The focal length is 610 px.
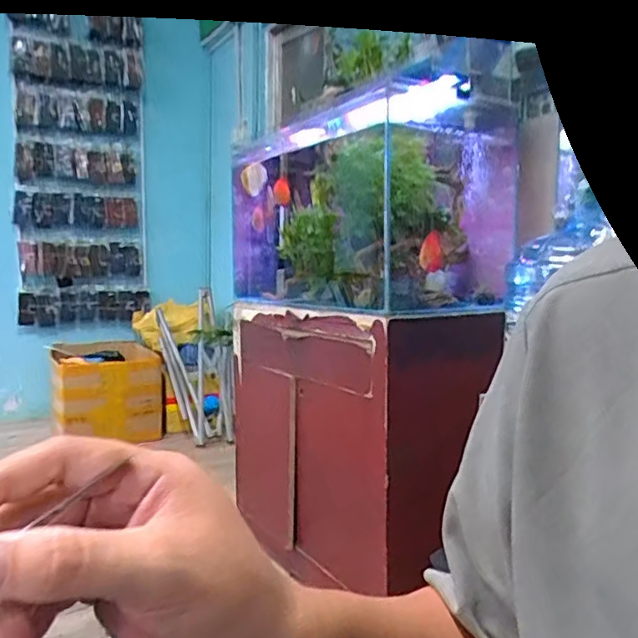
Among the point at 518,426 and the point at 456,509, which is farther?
the point at 456,509

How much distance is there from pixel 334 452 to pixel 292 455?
0.363 ft

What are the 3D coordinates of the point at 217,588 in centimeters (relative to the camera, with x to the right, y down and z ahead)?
(-3.9, 10.4, 23.3)

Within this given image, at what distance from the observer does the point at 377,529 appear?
1.540m

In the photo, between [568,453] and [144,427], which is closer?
[568,453]

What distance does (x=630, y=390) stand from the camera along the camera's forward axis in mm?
263

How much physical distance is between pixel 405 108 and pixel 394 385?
0.572 m

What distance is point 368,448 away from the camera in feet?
5.068

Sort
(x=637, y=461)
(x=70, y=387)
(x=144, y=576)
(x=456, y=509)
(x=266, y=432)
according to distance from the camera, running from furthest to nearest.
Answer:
(x=70, y=387) > (x=266, y=432) > (x=456, y=509) > (x=637, y=461) > (x=144, y=576)

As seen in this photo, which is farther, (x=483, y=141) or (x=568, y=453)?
(x=483, y=141)

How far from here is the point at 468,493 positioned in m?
0.357

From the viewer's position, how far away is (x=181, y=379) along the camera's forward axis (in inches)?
110.36

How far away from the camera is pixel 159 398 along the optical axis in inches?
109.29

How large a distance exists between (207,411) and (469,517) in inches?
97.21

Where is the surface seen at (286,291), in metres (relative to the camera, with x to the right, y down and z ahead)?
(-0.090, -0.076, 1.650)

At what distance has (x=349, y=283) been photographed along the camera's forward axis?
1416mm

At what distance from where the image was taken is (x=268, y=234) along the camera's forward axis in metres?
1.753

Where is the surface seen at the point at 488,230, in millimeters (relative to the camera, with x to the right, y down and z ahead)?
(404, -213, 1450)

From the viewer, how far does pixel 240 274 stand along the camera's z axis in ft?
6.166

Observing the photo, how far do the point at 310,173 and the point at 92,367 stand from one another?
5.585 feet

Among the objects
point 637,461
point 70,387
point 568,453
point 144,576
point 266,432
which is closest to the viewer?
point 144,576

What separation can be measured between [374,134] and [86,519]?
1188mm

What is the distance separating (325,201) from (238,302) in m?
0.513
